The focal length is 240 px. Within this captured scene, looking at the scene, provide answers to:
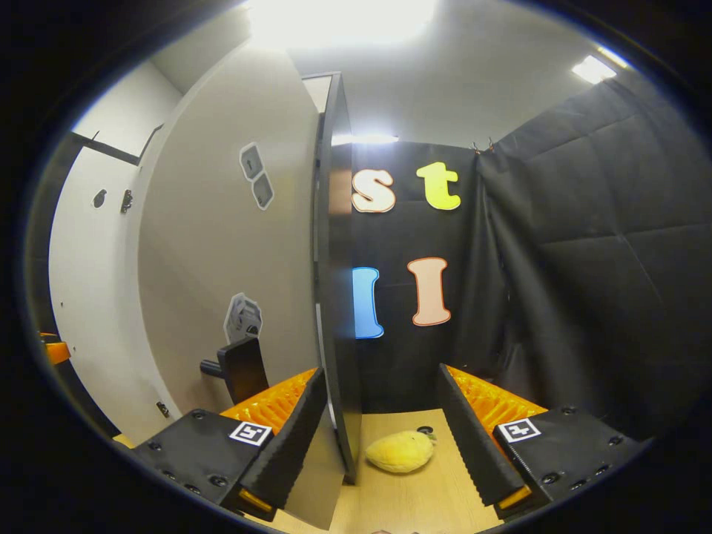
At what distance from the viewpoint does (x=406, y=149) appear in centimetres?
101.0

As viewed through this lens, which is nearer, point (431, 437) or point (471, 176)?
point (431, 437)

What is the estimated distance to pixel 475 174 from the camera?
0.995m

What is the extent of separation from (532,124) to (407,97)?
32.40 inches

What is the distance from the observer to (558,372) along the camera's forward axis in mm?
467

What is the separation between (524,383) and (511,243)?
2.082 ft

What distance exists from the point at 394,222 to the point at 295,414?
3.073 ft

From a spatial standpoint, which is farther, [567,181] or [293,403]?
[567,181]

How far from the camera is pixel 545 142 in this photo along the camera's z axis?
517 millimetres

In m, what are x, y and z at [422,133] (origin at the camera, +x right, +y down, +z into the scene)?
(0.334, -0.820, 1.054)

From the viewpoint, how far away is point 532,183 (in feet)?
2.070

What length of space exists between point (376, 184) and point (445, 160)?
0.395 m

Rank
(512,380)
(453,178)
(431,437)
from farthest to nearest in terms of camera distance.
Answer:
(453,178)
(512,380)
(431,437)

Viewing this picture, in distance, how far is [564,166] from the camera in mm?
454

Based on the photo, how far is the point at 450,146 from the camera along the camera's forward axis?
1019mm

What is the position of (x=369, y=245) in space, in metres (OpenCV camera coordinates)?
(0.054, -0.099, 0.945)

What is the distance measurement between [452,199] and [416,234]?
0.876 ft

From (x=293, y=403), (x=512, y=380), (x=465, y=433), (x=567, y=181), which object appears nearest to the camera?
(x=465, y=433)

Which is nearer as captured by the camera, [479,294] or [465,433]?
[465,433]

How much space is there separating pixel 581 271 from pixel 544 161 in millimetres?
447

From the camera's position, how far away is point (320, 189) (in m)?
0.312

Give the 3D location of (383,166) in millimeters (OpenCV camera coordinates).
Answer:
(113, -519, 990)

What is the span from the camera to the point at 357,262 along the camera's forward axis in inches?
36.85
